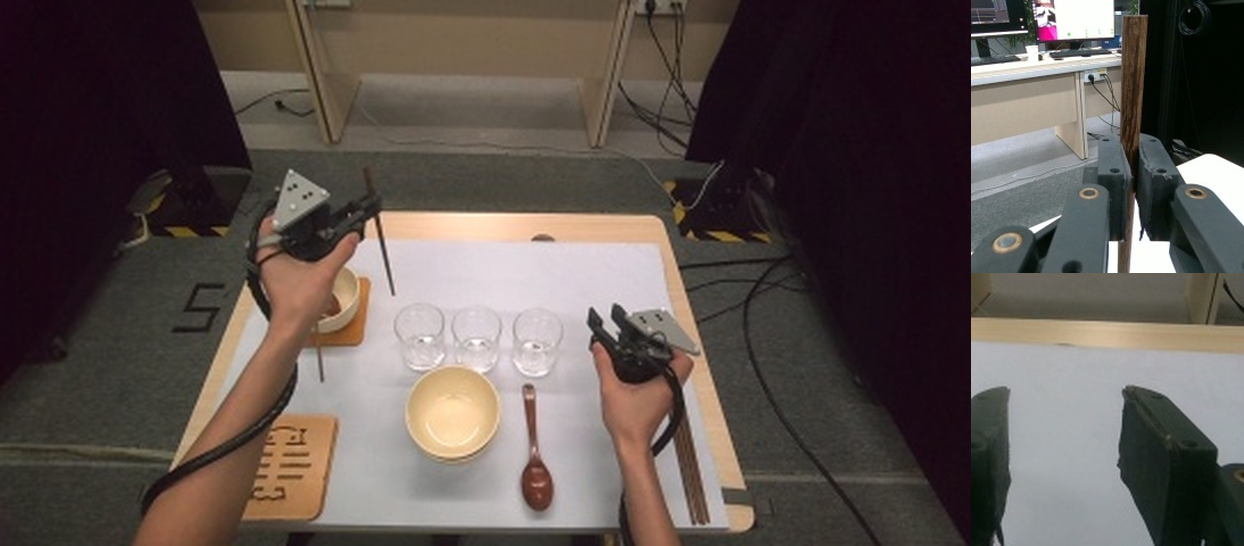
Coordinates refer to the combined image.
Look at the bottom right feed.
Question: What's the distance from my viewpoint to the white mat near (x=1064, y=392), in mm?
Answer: About 308mm from the camera.

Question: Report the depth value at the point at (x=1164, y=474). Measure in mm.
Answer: Close to 78mm.

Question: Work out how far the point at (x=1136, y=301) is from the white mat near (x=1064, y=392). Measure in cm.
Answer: Best guess: 193.4cm.

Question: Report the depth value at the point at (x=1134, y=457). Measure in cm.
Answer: It's roughly 9.3cm from the lens.

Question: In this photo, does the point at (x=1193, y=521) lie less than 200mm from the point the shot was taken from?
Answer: yes

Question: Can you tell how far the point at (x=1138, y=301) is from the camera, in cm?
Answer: That's 213.9cm.

